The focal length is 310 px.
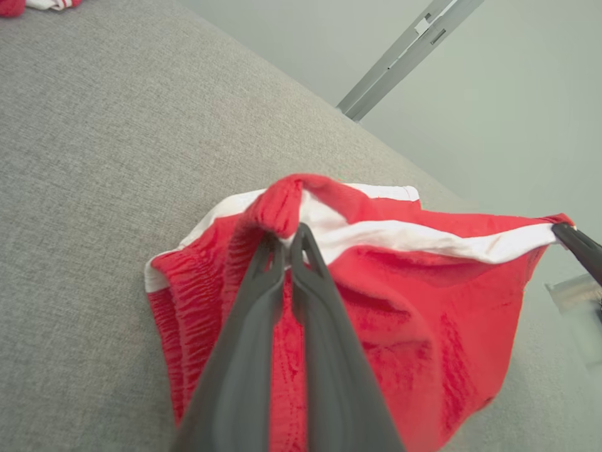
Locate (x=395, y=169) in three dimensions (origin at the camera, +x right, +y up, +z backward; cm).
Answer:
(12.3, 7.4, -40.7)

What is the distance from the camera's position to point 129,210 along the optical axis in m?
0.157

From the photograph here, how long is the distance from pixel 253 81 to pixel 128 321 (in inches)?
10.04

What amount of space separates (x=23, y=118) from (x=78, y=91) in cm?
3.8

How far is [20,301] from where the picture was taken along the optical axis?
114mm

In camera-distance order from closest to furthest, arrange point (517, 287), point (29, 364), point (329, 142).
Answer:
point (29, 364) < point (517, 287) < point (329, 142)

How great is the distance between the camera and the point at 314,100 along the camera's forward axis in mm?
381

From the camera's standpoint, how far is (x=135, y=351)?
0.132 m

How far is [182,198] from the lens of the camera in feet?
0.589

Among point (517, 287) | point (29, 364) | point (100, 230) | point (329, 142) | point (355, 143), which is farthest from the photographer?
point (355, 143)

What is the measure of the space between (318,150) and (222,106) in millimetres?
101

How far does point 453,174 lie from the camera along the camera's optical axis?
892mm

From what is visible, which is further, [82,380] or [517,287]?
[517,287]

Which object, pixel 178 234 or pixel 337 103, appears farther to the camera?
pixel 337 103

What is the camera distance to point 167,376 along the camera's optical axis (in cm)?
13.6

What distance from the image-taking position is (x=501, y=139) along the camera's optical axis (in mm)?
799

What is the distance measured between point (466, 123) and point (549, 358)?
1.845 feet

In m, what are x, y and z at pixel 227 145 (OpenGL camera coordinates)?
(-0.055, 0.061, -0.225)

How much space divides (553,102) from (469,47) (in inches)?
10.31

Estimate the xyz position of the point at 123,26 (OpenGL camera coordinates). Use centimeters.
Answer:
(-14.0, 15.8, -22.2)

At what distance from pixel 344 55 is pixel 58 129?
62.6 cm

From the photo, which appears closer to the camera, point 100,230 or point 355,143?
point 100,230

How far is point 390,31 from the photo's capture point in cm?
61.0
